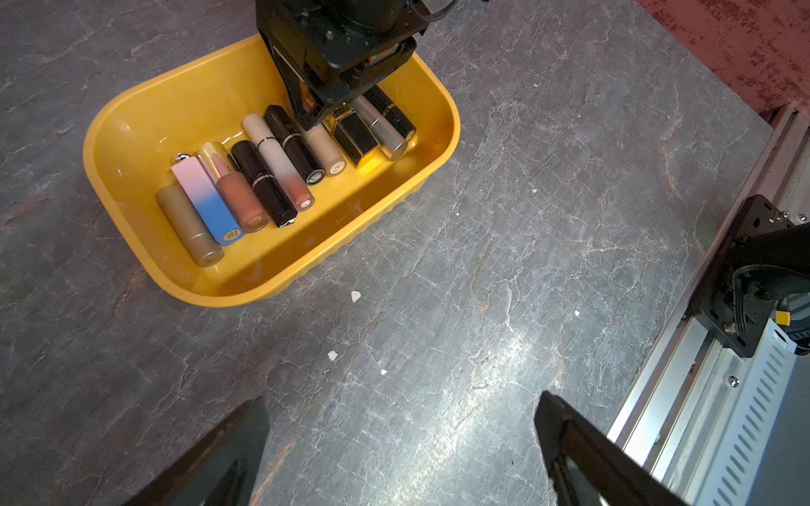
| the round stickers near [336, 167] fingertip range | 21.2 cm. |
